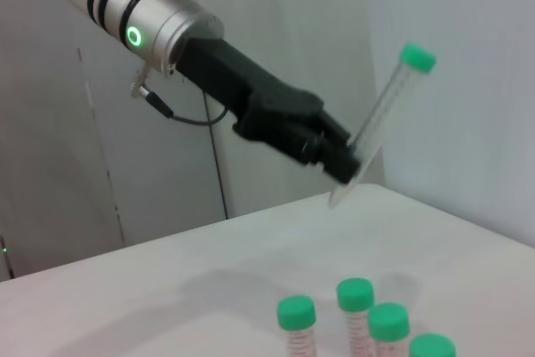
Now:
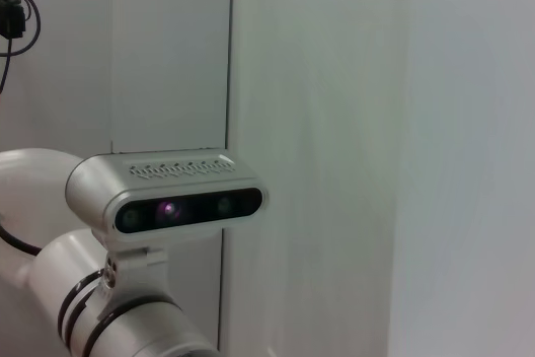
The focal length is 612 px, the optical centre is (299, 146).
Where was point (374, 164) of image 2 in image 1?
[343, 5]
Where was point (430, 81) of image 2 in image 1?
out of view
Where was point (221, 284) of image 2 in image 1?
[218, 164]
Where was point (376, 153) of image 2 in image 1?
out of view
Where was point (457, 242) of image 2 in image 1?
[431, 35]
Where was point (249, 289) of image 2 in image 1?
[247, 160]
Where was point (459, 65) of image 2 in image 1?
out of view
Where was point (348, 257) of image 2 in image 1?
[333, 100]
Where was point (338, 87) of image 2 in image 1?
out of view
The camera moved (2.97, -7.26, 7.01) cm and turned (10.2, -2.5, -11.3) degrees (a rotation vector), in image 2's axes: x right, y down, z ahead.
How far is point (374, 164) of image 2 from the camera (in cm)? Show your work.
Same point in image 1: (343, 5)
Lens distortion: small
Corrected for the turn = (343, 5) rotated by (-10.2, 2.5, 11.3) degrees = (384, 129)
Shift in y = 129 - 164 = -35 px
Pixels from centre = 129 - 146 = -17 px
Depth = (focal length × move down - pixels from centre × move ahead) / shift = (612 × (-7.26) - (-17) × 7.01) / (-35) = (-4443.12 - (-119.17)) / (-35) = -4323.95 / (-35) = 123.5 cm
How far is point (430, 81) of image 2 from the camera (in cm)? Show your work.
Same point in image 1: out of view, so can't triangulate
Depth ≈ 75.5 cm
